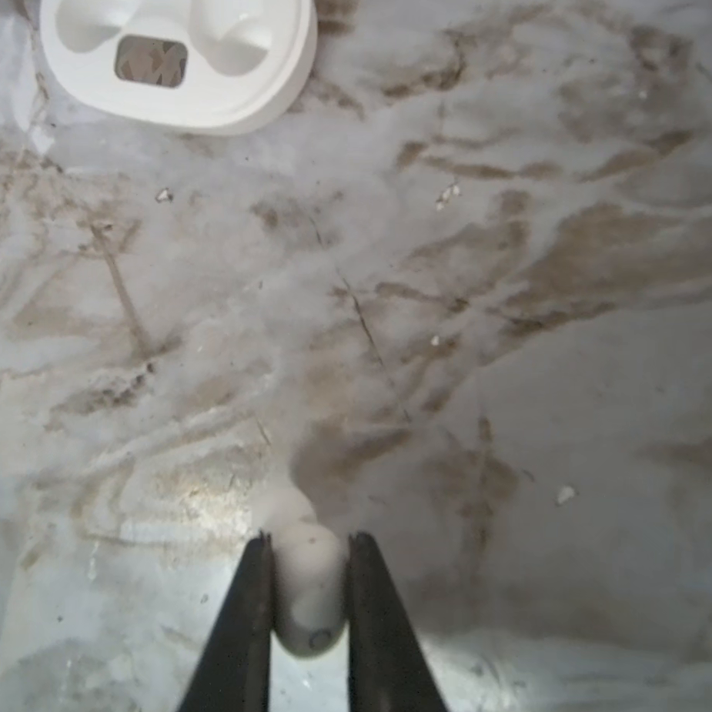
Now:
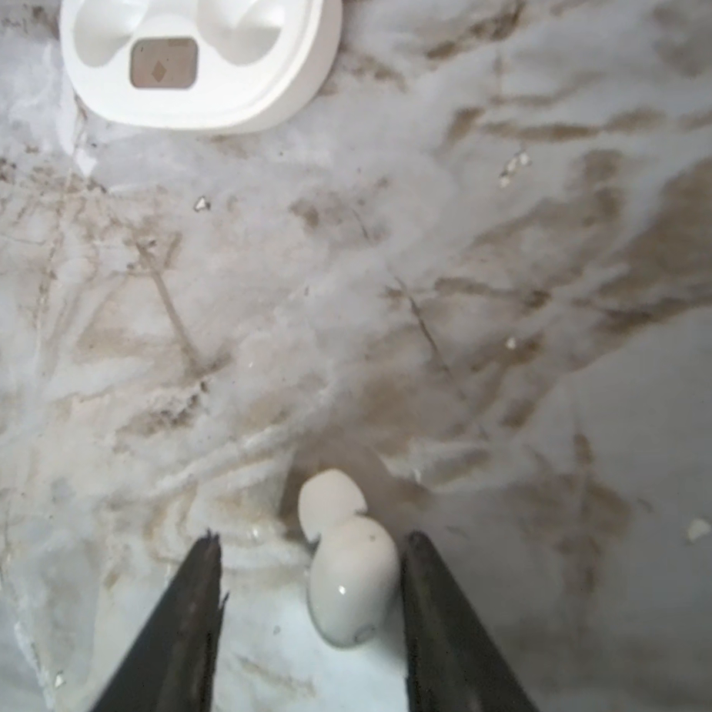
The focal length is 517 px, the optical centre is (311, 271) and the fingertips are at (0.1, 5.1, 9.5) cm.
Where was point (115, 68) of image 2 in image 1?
[99, 56]
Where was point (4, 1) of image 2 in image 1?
out of view
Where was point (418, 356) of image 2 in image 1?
[357, 348]
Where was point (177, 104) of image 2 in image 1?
[160, 100]
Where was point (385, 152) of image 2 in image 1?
[342, 169]
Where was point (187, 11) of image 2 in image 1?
[179, 18]
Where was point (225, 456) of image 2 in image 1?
[166, 434]
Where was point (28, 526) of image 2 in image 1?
out of view
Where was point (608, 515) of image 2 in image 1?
[500, 484]
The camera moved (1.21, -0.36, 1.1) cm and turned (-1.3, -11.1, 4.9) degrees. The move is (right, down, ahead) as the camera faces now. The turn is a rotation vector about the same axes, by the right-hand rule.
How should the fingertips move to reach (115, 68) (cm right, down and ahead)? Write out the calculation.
Match in image 1: (99, 56)
Lens distortion: small
Without the rotation = (99, 56) rotated by (1.3, 11.1, -4.9) degrees = (190, 69)
Disparity in x = 190 - 115 = 75 px
Pixels from centre = 190 - 311 = -121 px
Depth = (focal length · move right - pixels from centre · move ahead) / disparity = (517 · 1.21 - (-121) · 1.1) / 75 = (625.57 - (-133.1)) / 75 = 758.67 / 75 = 10.1 cm
Right of the camera ≈ -3.8 cm
Down from the camera ≈ -3.7 cm
Offset = (right, down, depth) - fingertips = (-3.8, -3.7, 10.1) - (0.1, 5.1, 9.5) = (-3.9, -8.8, 0.6) cm
If I closed now, would that point be between the fingertips? no
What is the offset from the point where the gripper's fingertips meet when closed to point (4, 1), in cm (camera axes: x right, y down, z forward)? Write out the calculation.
Match in image 1: out of view, so can't triangulate
Estimated depth ≈ 13.8 cm
Right of the camera ≈ -8.2 cm
Down from the camera ≈ -6.7 cm
Offset = (right, down, depth) - fingertips = (-8.2, -6.7, 13.8) - (0.1, 5.1, 9.5) = (-8.3, -11.8, 4.3) cm
If I closed now, would that point be between the fingertips? no
